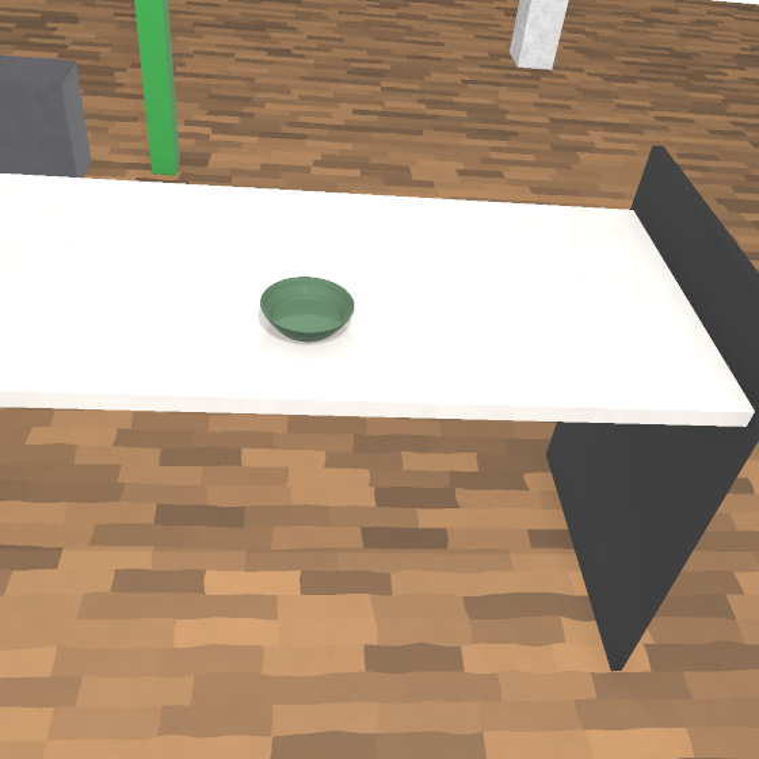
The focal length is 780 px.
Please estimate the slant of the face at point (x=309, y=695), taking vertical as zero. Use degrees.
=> 90
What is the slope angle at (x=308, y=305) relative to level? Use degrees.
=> 2
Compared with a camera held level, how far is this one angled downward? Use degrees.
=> 41
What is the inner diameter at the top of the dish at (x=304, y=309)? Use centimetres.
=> 12.4
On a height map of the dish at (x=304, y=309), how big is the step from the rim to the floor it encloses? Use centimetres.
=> 2.7
